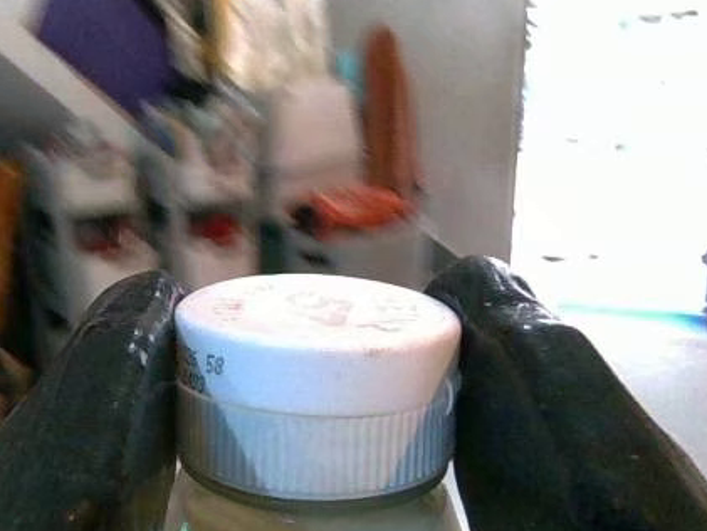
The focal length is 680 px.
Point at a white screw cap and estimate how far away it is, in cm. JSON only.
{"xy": [316, 353], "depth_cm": 7.3}
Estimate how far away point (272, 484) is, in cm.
7.5
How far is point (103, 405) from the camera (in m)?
0.067
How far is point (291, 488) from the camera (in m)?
0.075
